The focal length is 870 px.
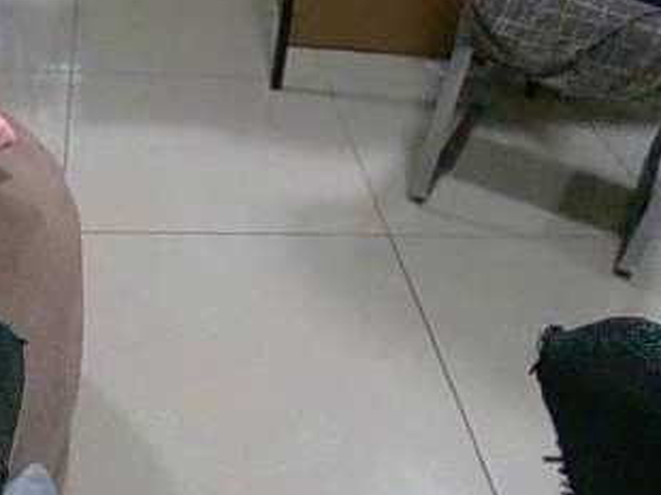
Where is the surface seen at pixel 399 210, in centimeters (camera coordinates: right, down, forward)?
(11.6, -6.3, 155.0)

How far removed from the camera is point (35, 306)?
28.15 inches

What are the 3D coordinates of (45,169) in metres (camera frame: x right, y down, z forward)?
(-0.293, -0.080, 0.864)

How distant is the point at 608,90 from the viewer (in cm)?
134.3

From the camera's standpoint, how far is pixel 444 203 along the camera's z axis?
5.214ft

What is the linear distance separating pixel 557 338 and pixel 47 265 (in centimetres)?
70.9

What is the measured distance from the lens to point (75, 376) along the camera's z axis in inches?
30.56

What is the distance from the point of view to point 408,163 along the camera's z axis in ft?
5.485

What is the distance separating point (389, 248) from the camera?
145.9 cm

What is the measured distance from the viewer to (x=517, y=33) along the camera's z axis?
4.372 ft

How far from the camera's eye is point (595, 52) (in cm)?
131.1

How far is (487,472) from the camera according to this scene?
3.732 ft

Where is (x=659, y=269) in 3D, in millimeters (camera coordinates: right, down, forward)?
(545, 39, 1540)
